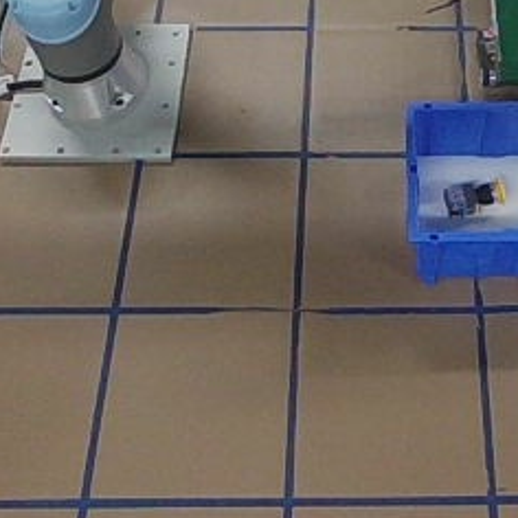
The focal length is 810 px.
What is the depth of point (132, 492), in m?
0.95
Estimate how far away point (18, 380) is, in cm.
101.9
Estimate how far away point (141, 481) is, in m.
0.96
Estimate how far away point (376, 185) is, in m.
1.15
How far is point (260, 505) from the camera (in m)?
0.94
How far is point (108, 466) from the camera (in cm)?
96.9
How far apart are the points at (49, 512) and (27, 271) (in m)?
0.32
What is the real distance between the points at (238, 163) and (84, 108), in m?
0.23
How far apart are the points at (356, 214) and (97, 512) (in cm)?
49.1
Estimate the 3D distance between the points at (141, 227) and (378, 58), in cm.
44.1
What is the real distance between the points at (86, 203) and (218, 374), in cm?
32.6
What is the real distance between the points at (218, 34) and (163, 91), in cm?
14.1
